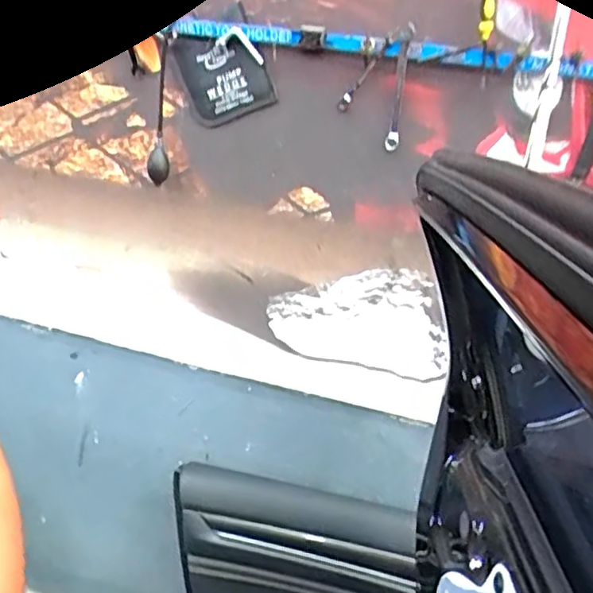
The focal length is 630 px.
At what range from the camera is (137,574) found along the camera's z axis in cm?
143.7

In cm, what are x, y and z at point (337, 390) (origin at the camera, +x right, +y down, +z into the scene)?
(7.9, 18.2, 121.4)

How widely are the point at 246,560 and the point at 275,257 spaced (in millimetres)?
599

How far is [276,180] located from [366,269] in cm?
22.9

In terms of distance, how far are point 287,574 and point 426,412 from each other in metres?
0.425

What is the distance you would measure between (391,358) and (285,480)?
13.43 inches

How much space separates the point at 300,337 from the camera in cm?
121.3

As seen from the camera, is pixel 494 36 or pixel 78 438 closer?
pixel 494 36

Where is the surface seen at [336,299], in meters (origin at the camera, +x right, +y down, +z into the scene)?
(0.074, 0.005, 1.163)

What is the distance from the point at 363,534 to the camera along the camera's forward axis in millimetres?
1219

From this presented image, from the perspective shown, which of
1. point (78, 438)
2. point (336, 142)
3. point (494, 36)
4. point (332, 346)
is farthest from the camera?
point (78, 438)

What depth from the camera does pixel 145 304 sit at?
4.122 ft

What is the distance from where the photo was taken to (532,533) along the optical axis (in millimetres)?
513

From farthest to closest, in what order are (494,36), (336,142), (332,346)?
(332,346) > (336,142) > (494,36)

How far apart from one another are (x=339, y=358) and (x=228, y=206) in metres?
0.357

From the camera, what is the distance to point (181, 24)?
3.538 feet

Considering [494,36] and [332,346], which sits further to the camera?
[332,346]

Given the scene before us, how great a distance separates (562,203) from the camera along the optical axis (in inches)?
7.80

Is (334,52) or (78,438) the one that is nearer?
(334,52)

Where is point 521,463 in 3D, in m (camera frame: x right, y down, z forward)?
(0.200, 0.148, 0.559)

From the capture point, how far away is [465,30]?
37.37 inches

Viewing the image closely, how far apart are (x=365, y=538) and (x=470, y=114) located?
2.628 feet

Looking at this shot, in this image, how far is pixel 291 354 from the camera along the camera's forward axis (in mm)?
1223
